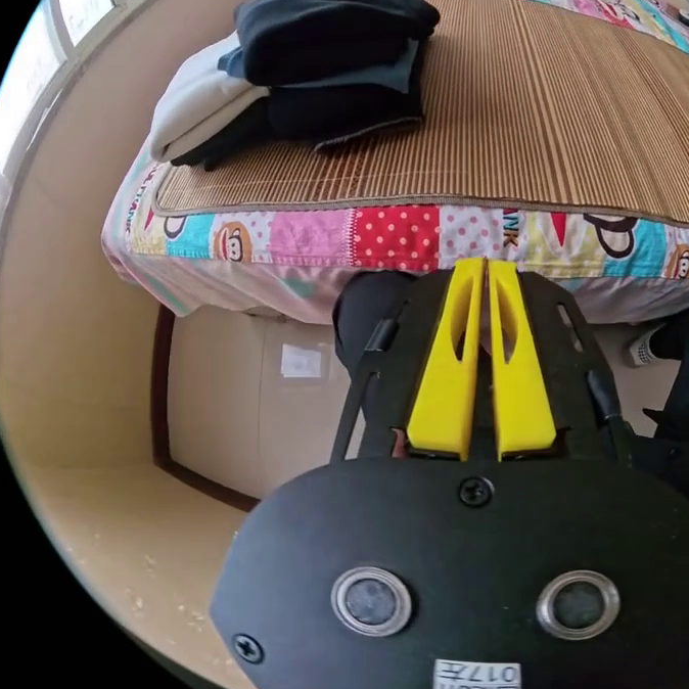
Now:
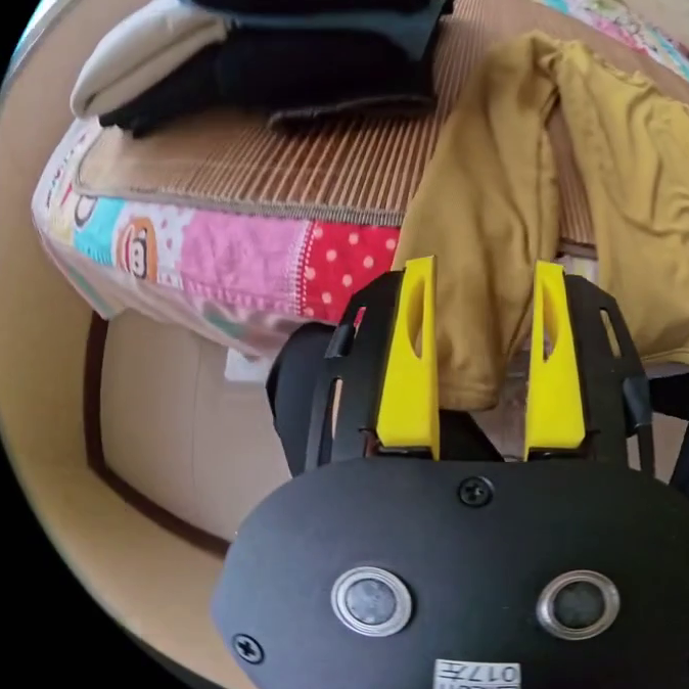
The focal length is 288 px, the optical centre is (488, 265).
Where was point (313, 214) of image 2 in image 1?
[354, 203]
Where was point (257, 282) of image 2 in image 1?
[324, 249]
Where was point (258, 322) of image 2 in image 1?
[324, 277]
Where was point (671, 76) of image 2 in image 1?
[653, 44]
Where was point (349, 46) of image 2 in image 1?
[359, 94]
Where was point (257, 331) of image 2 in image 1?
[322, 288]
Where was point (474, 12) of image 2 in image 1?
[454, 24]
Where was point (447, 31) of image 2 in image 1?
[431, 48]
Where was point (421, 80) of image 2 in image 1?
[412, 106]
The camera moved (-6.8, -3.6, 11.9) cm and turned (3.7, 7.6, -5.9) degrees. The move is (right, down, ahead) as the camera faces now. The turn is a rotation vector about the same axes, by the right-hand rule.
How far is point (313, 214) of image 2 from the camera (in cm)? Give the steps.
Match in image 1: (354, 203)
Lens distortion: too large to triangulate
Estimated depth ~ 19.7 cm
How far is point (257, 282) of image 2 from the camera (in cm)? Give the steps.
Match in image 1: (324, 249)
Lens distortion: too large to triangulate
Estimated depth ~ 17.6 cm
